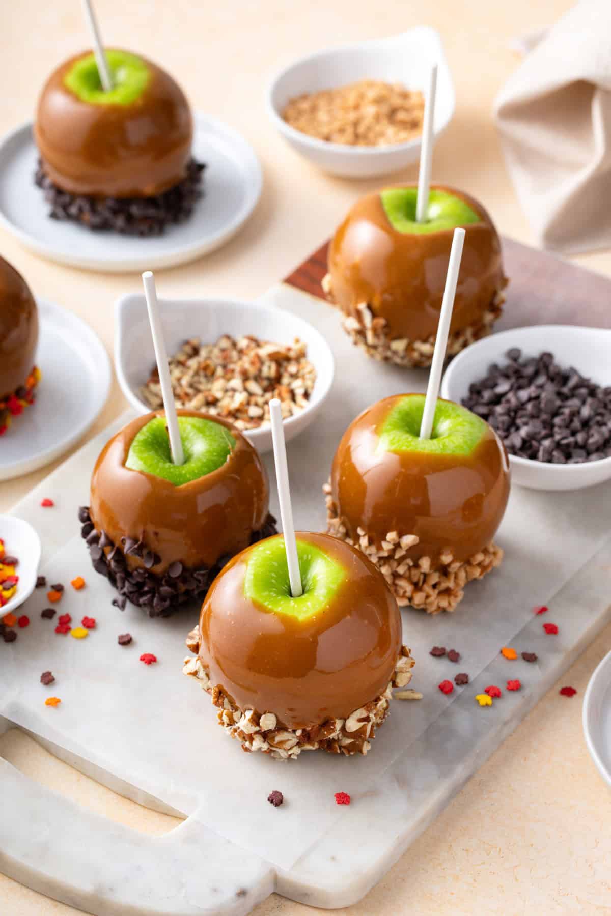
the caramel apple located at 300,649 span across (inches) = 3.3
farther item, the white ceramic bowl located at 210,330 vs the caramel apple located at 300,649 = white ceramic bowl
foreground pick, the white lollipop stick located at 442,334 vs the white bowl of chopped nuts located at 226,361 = white lollipop stick
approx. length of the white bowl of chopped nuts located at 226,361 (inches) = 4.1
